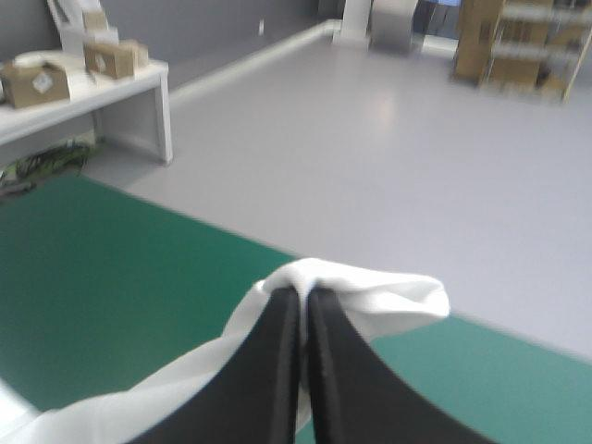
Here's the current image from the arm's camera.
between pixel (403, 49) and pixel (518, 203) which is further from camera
pixel (403, 49)
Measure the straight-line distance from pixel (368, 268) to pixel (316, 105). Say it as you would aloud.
one hundred ninety-six centimetres
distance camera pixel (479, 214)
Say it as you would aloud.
two hundred forty-five centimetres
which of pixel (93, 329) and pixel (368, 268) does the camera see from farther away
pixel (368, 268)
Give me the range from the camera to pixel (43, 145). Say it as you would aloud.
two hundred sixty centimetres
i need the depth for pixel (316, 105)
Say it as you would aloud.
three hundred sixty-five centimetres
